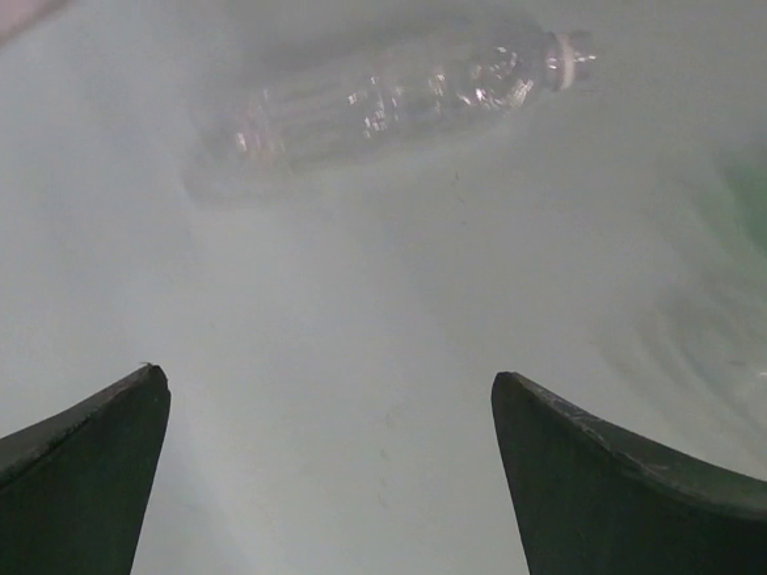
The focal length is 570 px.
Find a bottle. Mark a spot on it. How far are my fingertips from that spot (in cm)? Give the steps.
Where the fingertips would meet: pixel (325, 383), depth ≈ 14.9 cm
Bottle: pixel (413, 88), depth ≈ 37.0 cm
Forward = object depth - fingertip depth = 37.0 - 14.9 = 22.1 cm
Right of the fingertips ≈ 5.5 cm
Down from the fingertips ≈ -16.7 cm
Distance = sqrt(forward^2 + right^2 + down^2) = sqrt(22.1^2 + 5.5^2 + (-16.7)^2) = 28.2 cm
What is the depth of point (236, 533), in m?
0.334
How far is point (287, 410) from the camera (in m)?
0.343
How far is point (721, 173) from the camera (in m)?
0.324
